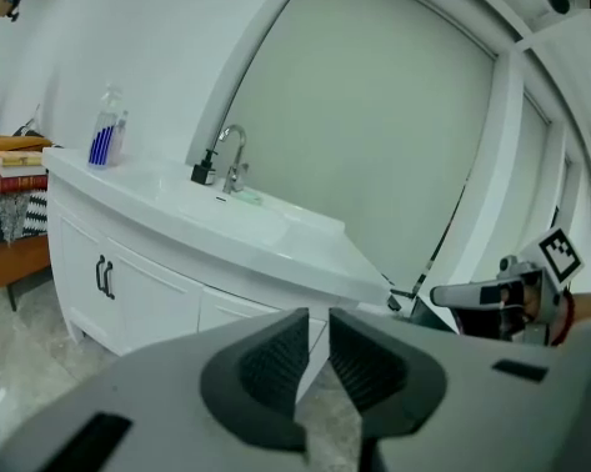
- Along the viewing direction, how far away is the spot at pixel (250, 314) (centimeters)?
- 42 centimeters
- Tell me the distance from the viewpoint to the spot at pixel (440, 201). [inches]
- 39 inches
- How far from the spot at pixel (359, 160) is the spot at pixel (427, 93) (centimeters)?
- 66 centimeters
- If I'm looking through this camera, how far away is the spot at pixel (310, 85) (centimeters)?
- 80 centimeters
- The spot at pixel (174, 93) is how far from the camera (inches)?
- 26 inches
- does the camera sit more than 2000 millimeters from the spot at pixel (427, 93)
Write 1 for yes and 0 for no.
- 0
